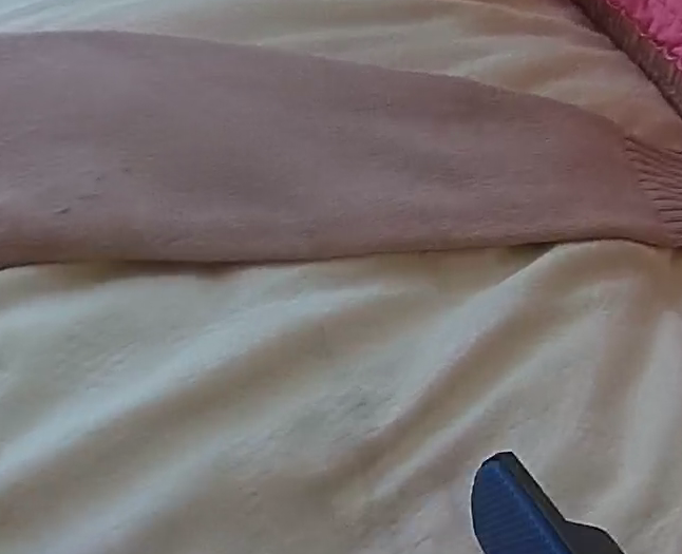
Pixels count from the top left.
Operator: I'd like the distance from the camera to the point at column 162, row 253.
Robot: About 11 inches.
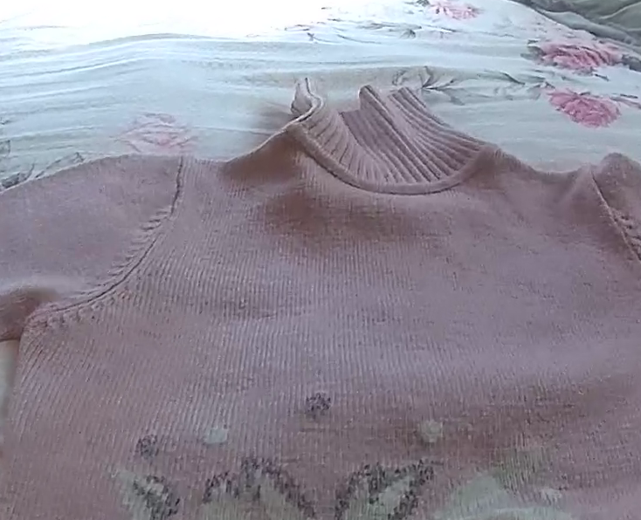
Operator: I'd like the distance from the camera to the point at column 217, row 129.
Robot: About 18 inches.
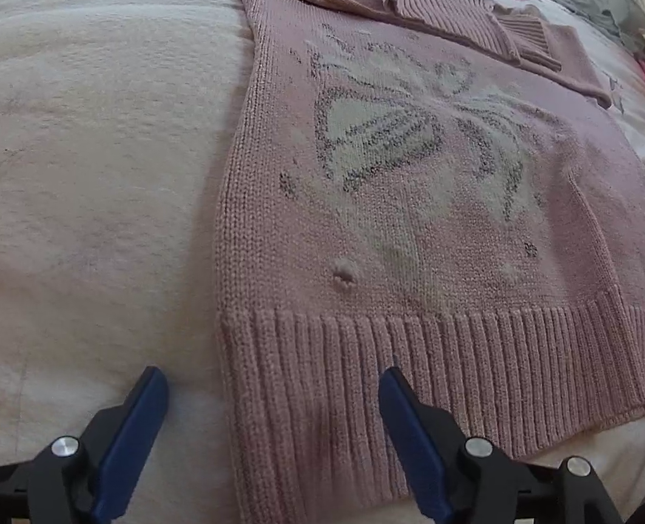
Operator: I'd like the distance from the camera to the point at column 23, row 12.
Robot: About 7 inches.
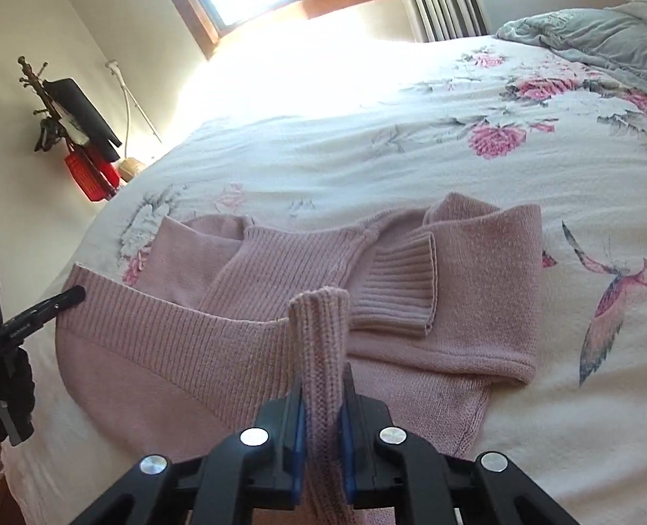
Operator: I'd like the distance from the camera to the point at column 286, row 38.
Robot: About 64 inches.
